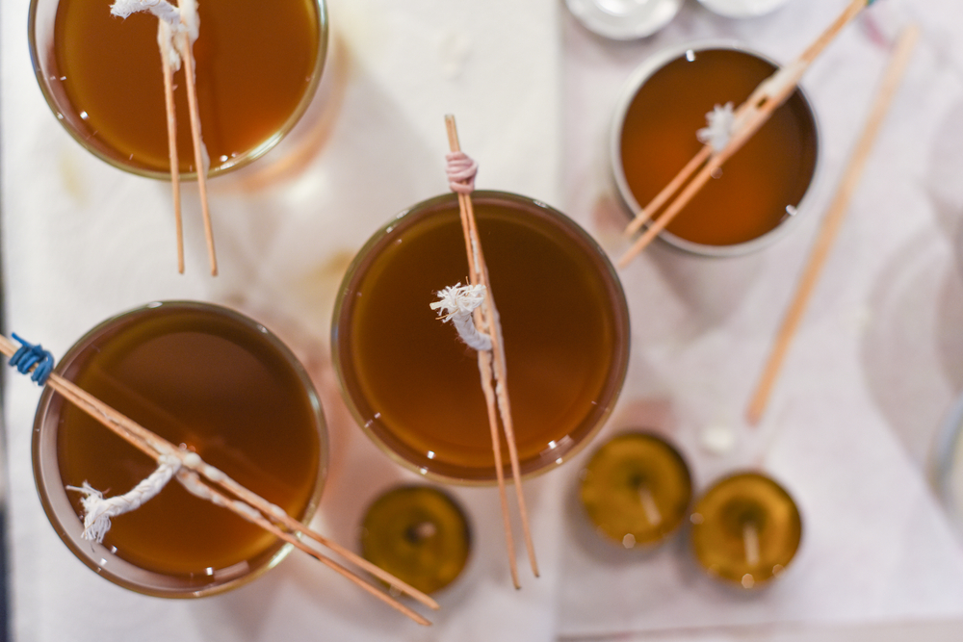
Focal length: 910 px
* **the wooden stick at [483, 358] max extent:** 12.7 centimeters.
* **object width the candle jar filled with wax at [444, 371]:** 8.3 centimeters.
* **estimated depth of the small hardened candle at [745, 529]:** 30.5 centimeters.
* **depth reading for the wooden stick at [483, 358]:** 24.3 centimeters.
* **estimated width of the tin candle at [674, 142]:** 6.5 centimeters.
